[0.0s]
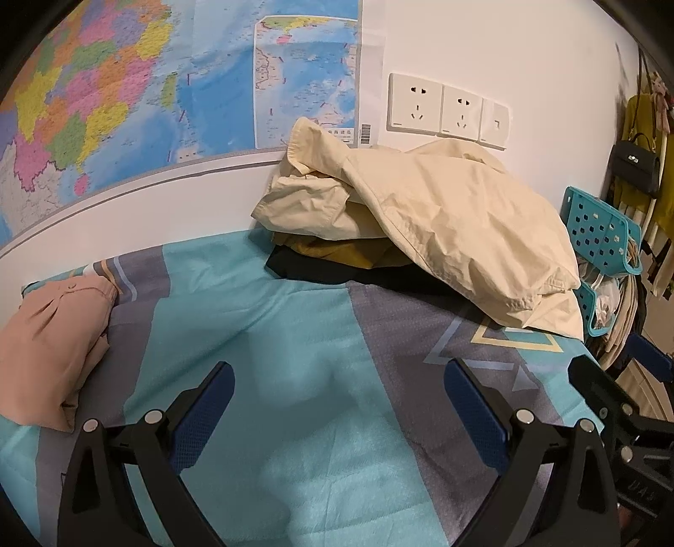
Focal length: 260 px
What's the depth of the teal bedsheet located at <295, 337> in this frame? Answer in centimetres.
26.7 cm
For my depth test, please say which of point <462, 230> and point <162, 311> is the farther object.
Point <162, 311>
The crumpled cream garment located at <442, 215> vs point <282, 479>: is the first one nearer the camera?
No
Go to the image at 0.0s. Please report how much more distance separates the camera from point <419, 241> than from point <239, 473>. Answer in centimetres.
9.2 cm
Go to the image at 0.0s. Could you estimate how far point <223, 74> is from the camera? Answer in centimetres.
22.9 cm
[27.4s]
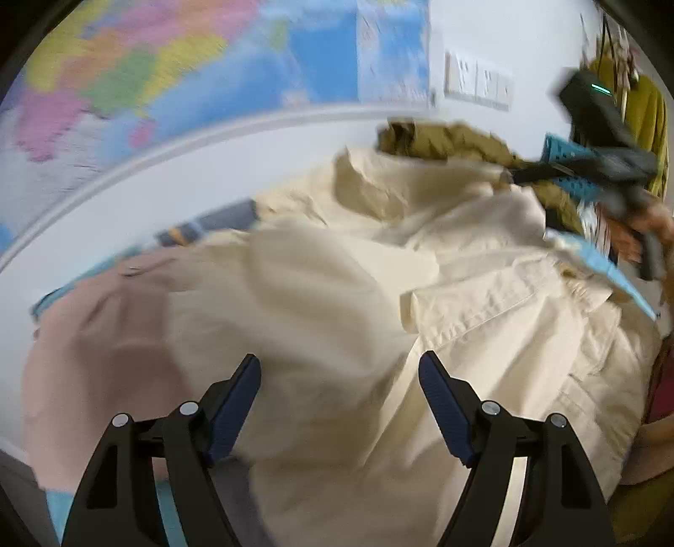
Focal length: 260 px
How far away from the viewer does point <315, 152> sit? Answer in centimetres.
33.2 cm
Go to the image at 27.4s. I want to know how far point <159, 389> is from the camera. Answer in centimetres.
15.9 cm
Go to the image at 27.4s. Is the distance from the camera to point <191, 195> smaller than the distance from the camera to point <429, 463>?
No
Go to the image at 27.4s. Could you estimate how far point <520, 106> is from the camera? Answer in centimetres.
41.5 cm
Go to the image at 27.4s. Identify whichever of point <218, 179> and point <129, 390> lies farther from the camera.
Point <218, 179>
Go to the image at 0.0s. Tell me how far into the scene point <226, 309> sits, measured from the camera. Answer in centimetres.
29.9 cm
